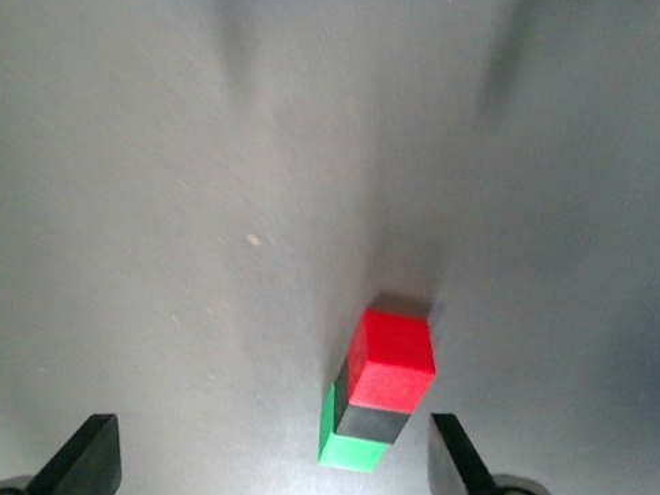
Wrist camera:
camera depth of the spot at pixel <627, 405>:
12.9in.
the spot at pixel <7, 273> camera distance:
10.7in.
viewer distance to the spot at pixel <345, 150>:
8.6in.
